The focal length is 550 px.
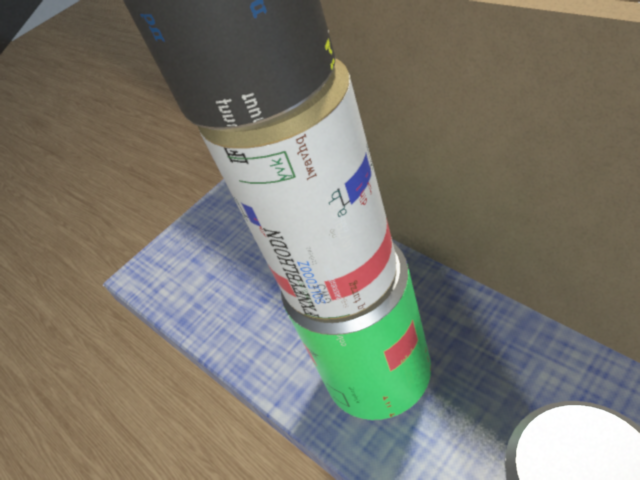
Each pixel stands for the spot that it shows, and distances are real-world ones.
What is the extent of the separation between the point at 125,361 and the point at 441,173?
61.81 inches

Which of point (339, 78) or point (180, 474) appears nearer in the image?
point (339, 78)

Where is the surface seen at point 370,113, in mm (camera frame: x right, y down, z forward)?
(34, -85, 370)

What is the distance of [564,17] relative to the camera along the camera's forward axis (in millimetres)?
228

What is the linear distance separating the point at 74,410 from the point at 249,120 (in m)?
1.687

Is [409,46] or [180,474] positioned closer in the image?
[409,46]

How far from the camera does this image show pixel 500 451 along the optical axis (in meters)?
0.328

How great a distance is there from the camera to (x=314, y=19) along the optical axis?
194 mm

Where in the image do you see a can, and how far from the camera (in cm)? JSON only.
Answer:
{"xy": [313, 202], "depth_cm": 22.8}

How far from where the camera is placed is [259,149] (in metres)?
0.207

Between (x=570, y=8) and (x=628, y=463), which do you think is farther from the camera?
(x=570, y=8)

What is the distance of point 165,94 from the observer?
2890 millimetres

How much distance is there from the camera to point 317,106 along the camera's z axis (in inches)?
8.14

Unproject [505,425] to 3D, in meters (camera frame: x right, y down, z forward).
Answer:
(0.114, 0.114, 0.338)

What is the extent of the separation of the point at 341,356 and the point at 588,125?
0.170 metres

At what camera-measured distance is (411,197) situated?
1.324 feet

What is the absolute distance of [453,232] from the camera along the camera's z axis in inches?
15.53

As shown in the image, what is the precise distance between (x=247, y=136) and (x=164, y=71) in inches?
1.46
